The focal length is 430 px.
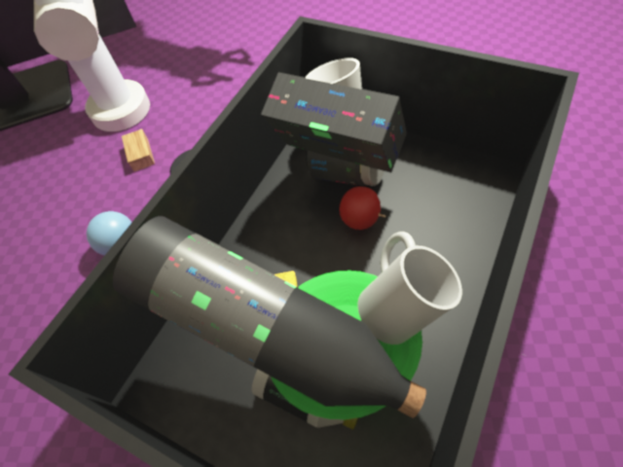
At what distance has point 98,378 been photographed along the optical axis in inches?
20.01

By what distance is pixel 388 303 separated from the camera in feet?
1.359

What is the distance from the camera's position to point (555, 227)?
62.5 cm

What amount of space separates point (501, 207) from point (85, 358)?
0.587 m

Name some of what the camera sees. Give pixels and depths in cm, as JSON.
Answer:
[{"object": "block", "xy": [137, 150], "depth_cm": 74.9}, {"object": "mug", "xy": [398, 299], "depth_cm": 40.4}, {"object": "ball", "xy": [106, 231], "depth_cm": 61.8}, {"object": "box", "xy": [337, 121], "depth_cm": 52.2}]

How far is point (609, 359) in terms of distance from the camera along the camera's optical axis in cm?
52.3

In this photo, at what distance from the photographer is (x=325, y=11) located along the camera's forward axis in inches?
37.98

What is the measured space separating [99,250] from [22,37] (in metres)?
0.489

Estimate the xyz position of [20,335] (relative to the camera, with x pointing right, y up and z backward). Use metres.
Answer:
(-0.411, -0.144, -0.612)

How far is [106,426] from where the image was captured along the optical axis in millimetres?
371

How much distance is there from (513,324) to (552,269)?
0.102 metres

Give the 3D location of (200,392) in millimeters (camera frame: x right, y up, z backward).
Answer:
(-140, -200, -544)

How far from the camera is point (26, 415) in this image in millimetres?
551

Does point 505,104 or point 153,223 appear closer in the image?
point 153,223

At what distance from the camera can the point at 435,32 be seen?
888 millimetres

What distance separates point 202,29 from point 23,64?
405 millimetres

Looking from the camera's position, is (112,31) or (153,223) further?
(112,31)
